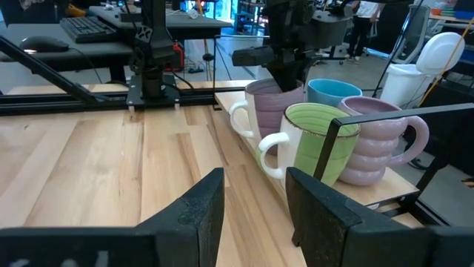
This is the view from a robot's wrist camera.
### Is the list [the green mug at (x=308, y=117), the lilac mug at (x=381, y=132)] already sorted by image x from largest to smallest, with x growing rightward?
no

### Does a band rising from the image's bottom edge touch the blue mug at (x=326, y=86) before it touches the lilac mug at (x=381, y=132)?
no

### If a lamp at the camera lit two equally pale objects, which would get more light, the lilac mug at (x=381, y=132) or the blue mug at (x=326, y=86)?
the lilac mug

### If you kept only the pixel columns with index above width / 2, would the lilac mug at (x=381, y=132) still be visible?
yes

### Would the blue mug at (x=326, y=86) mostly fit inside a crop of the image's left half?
no

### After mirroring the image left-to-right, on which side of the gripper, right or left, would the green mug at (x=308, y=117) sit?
left

